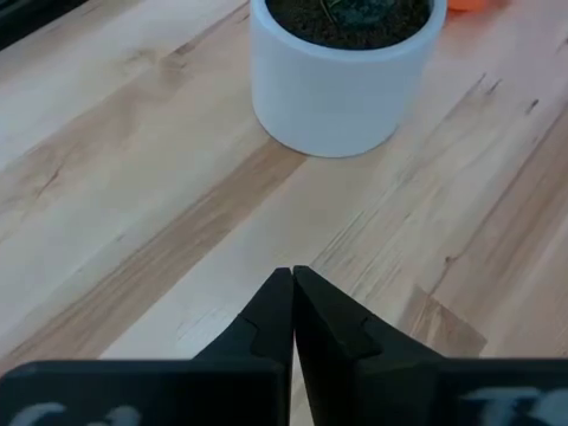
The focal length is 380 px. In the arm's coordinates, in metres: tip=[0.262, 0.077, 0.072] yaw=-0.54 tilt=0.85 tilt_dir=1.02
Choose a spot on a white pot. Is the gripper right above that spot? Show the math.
White pot: pixel (331, 94)
Where the gripper would land: (274, 341)
Gap right in the image ≈ 0.027 m
Gap up in the image ≈ 0.106 m
Image right, in the arm's axes = (cos(yaw), sin(yaw)) = (cos(-0.54), sin(-0.54)) = (0.858, -0.514)
Image up, in the arm's axes = (-sin(yaw), cos(yaw)) = (0.514, 0.858)
Move = gap right × image right + gap up × image up = 0.027 × (0.858, -0.514) + 0.106 × (0.514, 0.858) = (0.078, 0.077) m
Target = tip + move = (0.262, 0.077) + (0.078, 0.077) = (0.340, 0.154) m
Distance to move = √(0.078² + 0.077²) = 0.110 m
Lined up (within 0.02 m)? 0.110 ≥ 0.02, so no
